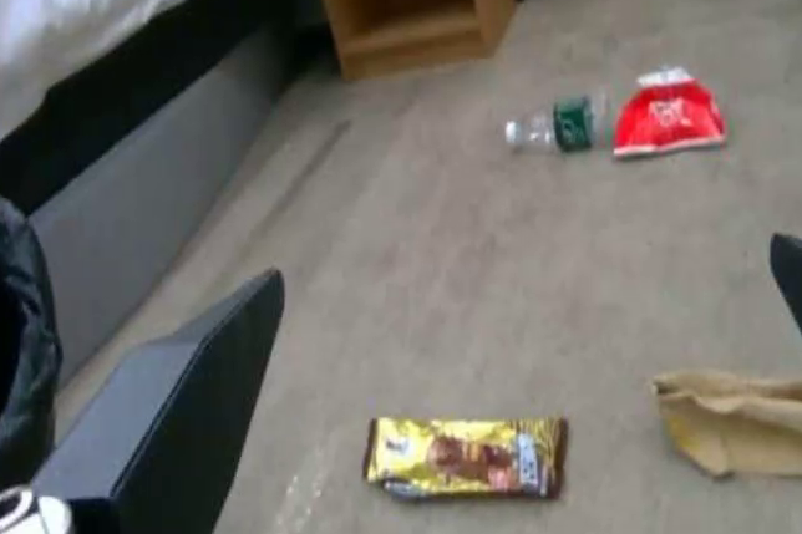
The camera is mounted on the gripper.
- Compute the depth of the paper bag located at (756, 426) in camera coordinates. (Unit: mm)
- It's roughly 516 mm from the lens.
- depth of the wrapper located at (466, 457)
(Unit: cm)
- Maybe 60.0 cm.
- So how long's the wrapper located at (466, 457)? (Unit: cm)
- Around 20.3 cm, longest side.
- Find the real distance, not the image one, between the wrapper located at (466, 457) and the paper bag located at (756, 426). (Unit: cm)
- About 26.4 cm.
